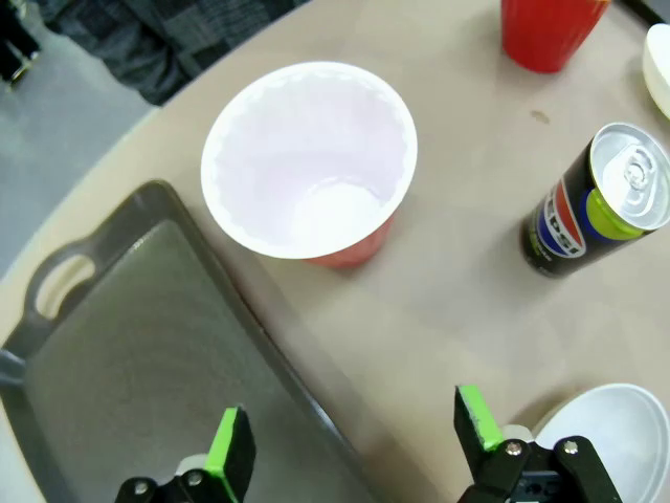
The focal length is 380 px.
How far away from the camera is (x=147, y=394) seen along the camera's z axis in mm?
228

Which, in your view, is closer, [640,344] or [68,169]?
[640,344]

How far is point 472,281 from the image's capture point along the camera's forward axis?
0.783 feet

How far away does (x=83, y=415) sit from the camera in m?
0.232

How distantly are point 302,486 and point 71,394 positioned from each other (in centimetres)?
18.9

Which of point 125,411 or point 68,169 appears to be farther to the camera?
point 68,169

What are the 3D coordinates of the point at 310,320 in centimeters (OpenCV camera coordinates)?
(-1.0, 3.9, 24.1)

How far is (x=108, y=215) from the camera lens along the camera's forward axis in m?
0.261

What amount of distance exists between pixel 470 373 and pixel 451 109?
19.1 centimetres

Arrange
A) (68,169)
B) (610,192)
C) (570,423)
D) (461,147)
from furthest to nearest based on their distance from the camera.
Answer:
(68,169) → (461,147) → (570,423) → (610,192)

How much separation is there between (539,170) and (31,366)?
1.446ft

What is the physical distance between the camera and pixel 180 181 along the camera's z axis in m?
0.263

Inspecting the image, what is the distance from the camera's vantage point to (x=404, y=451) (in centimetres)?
22.0

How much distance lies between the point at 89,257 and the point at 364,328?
212 mm

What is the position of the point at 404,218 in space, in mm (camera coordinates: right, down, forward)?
(52, -27, 249)

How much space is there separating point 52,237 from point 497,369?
358 millimetres

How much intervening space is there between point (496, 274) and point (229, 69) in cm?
25.6

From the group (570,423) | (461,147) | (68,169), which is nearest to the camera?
(570,423)

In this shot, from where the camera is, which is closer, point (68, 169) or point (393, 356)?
point (393, 356)

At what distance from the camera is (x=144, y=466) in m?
0.220

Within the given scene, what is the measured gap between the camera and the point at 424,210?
0.817 ft

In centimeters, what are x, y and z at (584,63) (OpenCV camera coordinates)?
(24.6, -18.7, 26.8)

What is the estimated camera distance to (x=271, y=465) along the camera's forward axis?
0.215 meters
